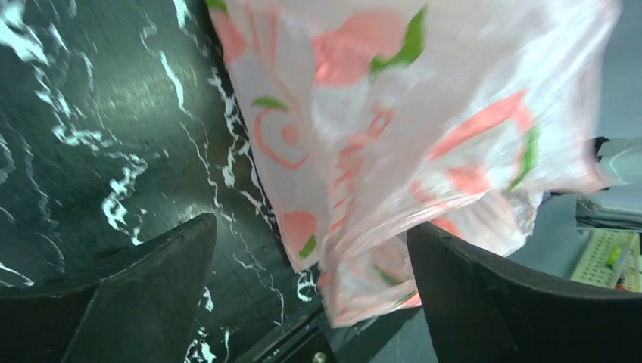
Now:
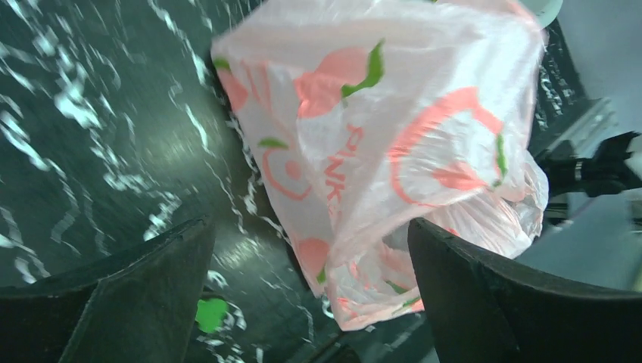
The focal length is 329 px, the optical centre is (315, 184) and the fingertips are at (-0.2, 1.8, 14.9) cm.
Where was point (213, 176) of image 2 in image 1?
[188, 140]
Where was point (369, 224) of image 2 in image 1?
[380, 221]
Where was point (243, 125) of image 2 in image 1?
[235, 80]
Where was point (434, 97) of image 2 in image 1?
[487, 91]
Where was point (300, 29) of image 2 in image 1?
out of view
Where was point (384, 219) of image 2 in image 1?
[396, 218]
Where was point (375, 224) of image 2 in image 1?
[386, 222]
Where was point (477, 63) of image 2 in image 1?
[542, 54]
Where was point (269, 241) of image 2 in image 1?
[246, 218]
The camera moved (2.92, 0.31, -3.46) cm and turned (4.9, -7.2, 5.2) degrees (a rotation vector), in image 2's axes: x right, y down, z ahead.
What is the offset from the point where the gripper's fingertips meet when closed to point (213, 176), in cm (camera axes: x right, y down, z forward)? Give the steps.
Same point in image 1: (188, 140)
Lens distortion: small
With the camera's turn undone = (188, 140) rotated by (-4.9, 7.2, -5.2) degrees = (232, 179)
Parallax in x = 232 - 213 = 19 px
Pixels from centre = 232 - 315 = -83 px
Depth = (focal length * move right - pixels from centre * move ahead) / parallax = (329 * 2.92 - (-83) * (-3.46)) / 19 = (960.68 - 287.18) / 19 = 673.5 / 19 = 35.4 cm
Right of the camera = (x - centre x) * depth / focal length = (213 - 315) * 35.4 / 329 = -11.0 cm
Down from the camera = (y - centre y) * depth / focal length = (176 - 184) * 35.4 / 329 = -0.9 cm
Offset = (right, down, depth) - fingertips = (-11.0, -0.9, 35.4) - (-0.2, 1.8, 14.9) = (-10.8, -2.7, 20.5) cm
Would closing now pinch that exact spot? no
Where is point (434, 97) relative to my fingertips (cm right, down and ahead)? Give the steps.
Same point in image 1: (487, 91)
Lens distortion: small
With the camera's turn undone = (487, 91) rotated by (-4.9, 7.2, -5.2) degrees = (530, 97)
Parallax in x = 530 - 434 = 96 px
Pixels from centre = 530 - 315 = 215 px
Depth = (focal length * move right - pixels from centre * move ahead) / parallax = (329 * 2.92 - 215 * (-3.46)) / 96 = (960.68 - (-743.9)) / 96 = 1704.58 / 96 = 17.8 cm
Right of the camera ≈ 6.5 cm
Down from the camera ≈ -4.8 cm
Offset = (right, down, depth) - fingertips = (6.5, -4.8, 17.8) - (-0.2, 1.8, 14.9) = (6.7, -6.6, 2.9) cm
Would closing now pinch that exact spot? no
